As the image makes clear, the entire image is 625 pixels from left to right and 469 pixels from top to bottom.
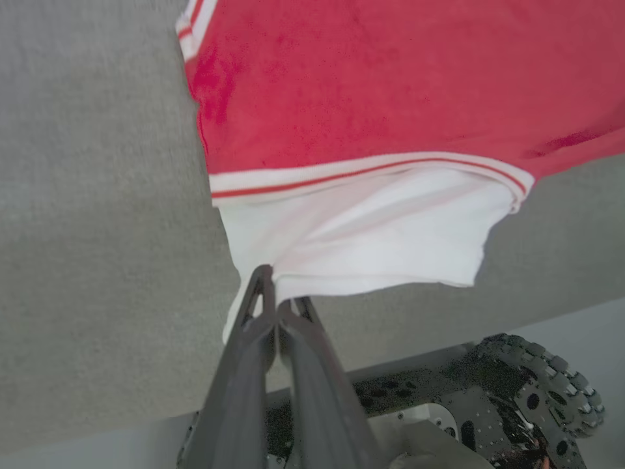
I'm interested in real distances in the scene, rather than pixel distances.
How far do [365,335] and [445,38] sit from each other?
0.615ft

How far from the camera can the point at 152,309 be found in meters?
0.179

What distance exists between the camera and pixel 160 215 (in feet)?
0.566

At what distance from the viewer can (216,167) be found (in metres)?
0.168

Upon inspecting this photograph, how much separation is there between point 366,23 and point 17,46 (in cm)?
19.5

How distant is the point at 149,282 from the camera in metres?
0.176

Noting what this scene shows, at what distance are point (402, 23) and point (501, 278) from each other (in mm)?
178

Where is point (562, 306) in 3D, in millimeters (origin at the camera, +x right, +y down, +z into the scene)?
(184, 53, 252)

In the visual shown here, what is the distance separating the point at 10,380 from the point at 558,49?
38.6 centimetres

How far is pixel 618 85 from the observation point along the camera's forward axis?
0.706ft

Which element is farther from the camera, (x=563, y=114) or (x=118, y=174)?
(x=563, y=114)

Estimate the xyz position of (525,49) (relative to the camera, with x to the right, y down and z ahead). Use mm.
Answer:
(130, -113, 199)

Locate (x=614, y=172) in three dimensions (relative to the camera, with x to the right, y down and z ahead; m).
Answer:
(0.220, -0.045, 0.245)

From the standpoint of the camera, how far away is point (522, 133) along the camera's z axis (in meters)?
0.205

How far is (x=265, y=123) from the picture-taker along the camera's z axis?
0.173 m

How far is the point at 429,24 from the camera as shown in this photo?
0.607 ft

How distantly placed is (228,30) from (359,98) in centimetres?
8.2

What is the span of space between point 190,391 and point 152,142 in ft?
0.491

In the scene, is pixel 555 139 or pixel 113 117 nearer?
pixel 113 117

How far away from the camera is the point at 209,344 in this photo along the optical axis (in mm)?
190

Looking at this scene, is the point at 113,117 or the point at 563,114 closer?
the point at 113,117
